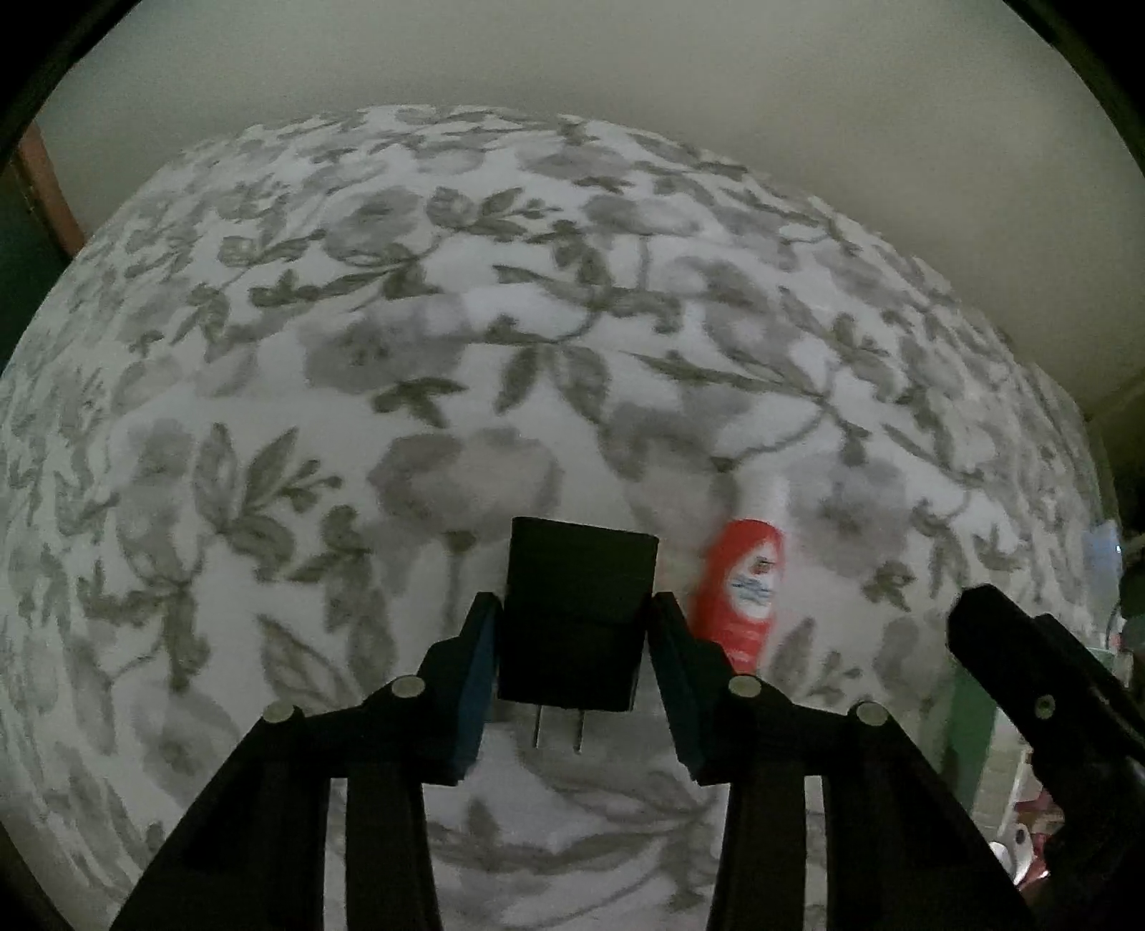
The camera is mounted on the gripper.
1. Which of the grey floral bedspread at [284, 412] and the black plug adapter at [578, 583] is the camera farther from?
grey floral bedspread
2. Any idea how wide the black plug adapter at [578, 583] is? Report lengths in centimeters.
3.7
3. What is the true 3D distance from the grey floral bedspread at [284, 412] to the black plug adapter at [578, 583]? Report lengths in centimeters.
13.8
